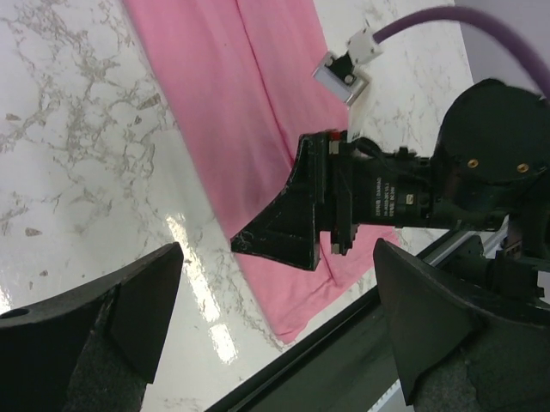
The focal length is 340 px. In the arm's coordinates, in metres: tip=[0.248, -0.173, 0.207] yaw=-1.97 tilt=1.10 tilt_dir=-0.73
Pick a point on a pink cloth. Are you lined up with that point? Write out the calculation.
Pink cloth: pixel (234, 63)
Spot straight below the gripper: (166, 249)
Offset right in the picture ≈ 0.063 m
Offset up in the picture ≈ 0.201 m
Picture right, in the arm's axes = (cos(yaw), sin(yaw)) = (cos(-1.97), sin(-1.97)) = (-0.389, -0.921)
Picture up, in the arm's axes = (-sin(yaw), cos(yaw)) = (0.921, -0.389)
Move = offset right * picture right + offset up * picture up = 0.063 * (-0.389, -0.921) + 0.201 * (0.921, -0.389) = (0.161, -0.136) m
Target = tip + move = (0.248, -0.173) + (0.161, -0.136) = (0.409, -0.309) m
Distance to move = sqrt(0.161^2 + (-0.136)^2) = 0.211 m
Lined up (within 0.02 m)? 0.211 >= 0.02, so no
